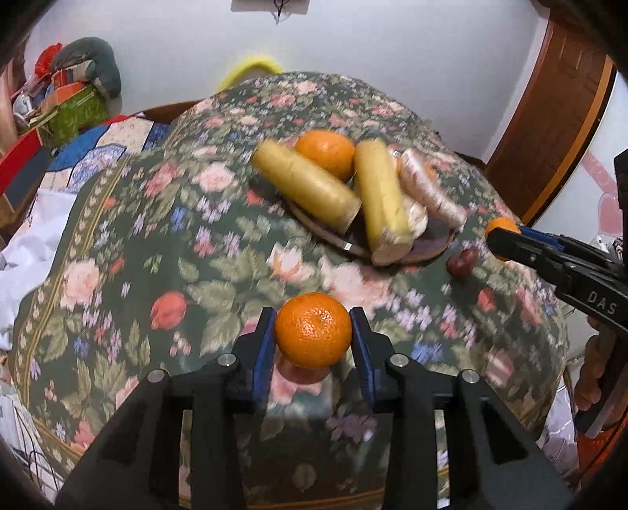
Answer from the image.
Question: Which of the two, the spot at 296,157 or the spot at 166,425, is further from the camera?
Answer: The spot at 296,157, it's more distant.

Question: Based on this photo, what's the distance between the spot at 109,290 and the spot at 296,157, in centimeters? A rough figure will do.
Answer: That's roughly 19cm.

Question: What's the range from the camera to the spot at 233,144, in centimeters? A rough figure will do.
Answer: It's roughly 29cm from the lens.

